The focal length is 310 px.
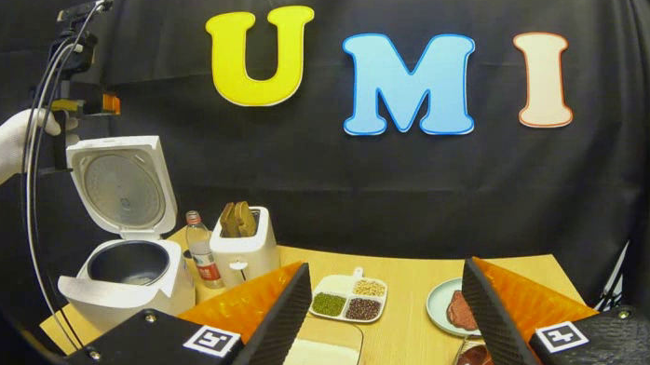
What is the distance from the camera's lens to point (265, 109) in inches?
30.97

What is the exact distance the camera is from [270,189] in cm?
85.5

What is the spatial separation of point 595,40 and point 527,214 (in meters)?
0.64

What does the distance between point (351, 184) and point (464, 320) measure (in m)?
0.48

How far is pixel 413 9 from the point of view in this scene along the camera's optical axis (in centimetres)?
62.3

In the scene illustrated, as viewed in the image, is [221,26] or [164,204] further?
[221,26]

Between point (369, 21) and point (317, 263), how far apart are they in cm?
71.1

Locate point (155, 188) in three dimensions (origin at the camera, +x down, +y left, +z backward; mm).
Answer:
(26, 340, -530)

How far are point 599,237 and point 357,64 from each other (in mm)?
934

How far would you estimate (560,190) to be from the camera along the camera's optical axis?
0.65 metres

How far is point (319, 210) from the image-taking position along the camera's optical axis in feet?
2.77

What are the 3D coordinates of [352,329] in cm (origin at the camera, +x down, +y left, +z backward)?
(31.6, -3.6, -50.4)

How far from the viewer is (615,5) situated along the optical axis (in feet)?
1.38

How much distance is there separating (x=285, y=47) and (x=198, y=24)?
32.8 centimetres

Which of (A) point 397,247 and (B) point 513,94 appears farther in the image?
(A) point 397,247

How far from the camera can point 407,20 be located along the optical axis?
0.64 meters

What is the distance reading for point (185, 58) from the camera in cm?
79.0

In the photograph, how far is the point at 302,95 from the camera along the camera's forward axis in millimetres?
755

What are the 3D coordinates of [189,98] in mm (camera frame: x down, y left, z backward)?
(-271, 431, -827)

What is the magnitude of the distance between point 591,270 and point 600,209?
0.25 m

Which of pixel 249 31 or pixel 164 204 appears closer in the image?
pixel 164 204
